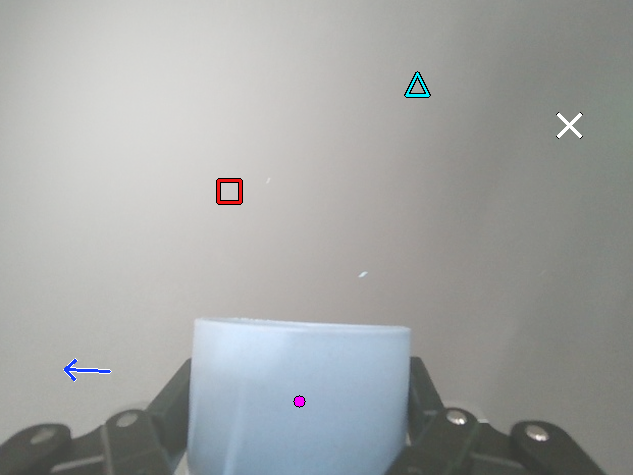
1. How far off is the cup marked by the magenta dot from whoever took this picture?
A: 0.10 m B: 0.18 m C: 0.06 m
A
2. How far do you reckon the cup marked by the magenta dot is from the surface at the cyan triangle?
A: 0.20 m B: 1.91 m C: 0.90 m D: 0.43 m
D
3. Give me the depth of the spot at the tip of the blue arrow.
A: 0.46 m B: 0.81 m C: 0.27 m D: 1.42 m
A
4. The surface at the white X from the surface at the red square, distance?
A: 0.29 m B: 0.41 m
B
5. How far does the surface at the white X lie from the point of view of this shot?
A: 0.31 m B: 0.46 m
B
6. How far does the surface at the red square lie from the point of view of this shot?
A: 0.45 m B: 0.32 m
A
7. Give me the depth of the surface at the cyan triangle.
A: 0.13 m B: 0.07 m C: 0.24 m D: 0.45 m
D
